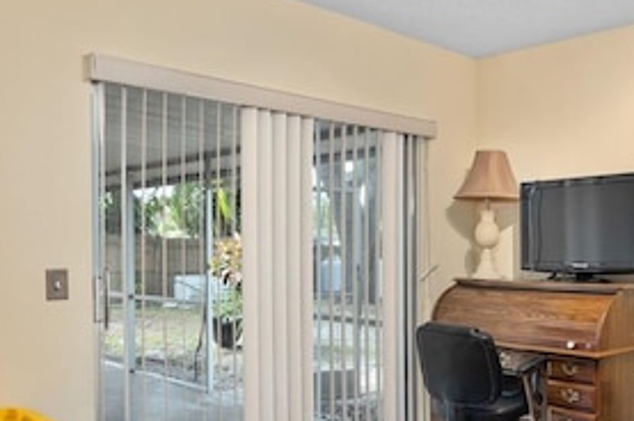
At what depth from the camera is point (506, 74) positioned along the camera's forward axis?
165 inches

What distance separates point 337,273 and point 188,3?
1435mm

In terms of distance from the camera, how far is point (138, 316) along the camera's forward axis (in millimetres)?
3065

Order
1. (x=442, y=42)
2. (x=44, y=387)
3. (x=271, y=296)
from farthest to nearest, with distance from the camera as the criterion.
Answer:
(x=442, y=42)
(x=271, y=296)
(x=44, y=387)

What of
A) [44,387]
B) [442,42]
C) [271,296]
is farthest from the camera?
[442,42]

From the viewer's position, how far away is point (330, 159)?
3.71 metres

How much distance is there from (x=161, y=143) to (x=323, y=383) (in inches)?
56.2

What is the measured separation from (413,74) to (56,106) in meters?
1.91

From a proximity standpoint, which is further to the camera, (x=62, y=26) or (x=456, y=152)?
(x=456, y=152)

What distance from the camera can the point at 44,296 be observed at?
2872 millimetres

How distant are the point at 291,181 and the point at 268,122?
30 centimetres

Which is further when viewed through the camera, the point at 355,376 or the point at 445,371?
the point at 355,376

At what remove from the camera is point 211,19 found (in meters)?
3.33

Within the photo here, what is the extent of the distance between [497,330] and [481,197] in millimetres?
802

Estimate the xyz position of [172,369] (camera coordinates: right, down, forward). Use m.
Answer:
(-0.60, 0.70, 3.16)

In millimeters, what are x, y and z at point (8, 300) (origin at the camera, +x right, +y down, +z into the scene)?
(-1070, 342, 2795)

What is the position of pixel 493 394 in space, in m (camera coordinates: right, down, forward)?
(0.79, 0.83, 2.96)

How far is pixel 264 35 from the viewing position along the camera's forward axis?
3475 millimetres

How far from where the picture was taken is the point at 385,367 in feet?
12.6

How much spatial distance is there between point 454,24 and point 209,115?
4.59 feet

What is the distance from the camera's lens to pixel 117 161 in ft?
10.1

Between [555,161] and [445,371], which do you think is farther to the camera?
[555,161]

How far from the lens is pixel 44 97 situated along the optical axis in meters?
2.92
